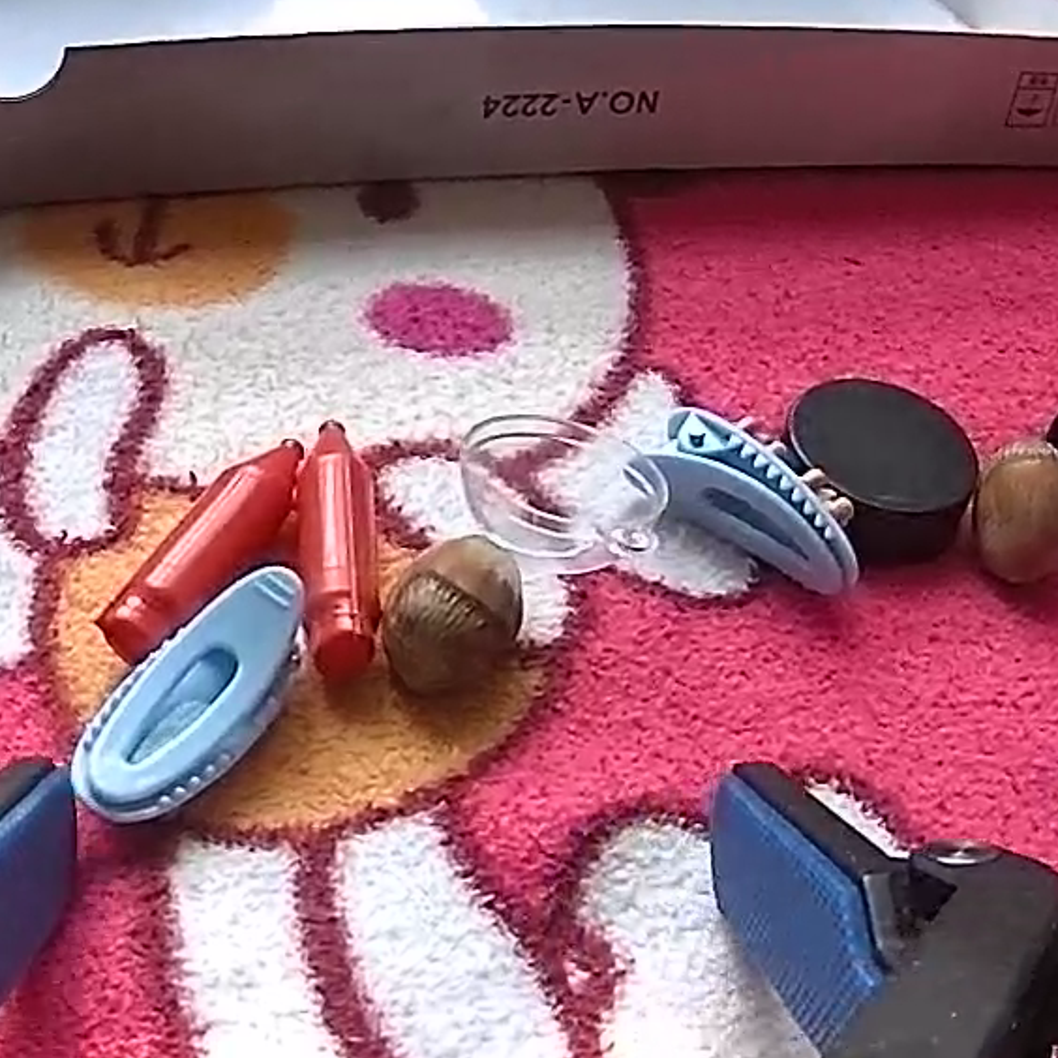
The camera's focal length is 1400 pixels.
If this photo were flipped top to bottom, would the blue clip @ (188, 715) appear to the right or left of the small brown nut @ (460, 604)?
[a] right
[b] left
b
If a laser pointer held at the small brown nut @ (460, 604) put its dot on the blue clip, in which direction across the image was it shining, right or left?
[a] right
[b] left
b
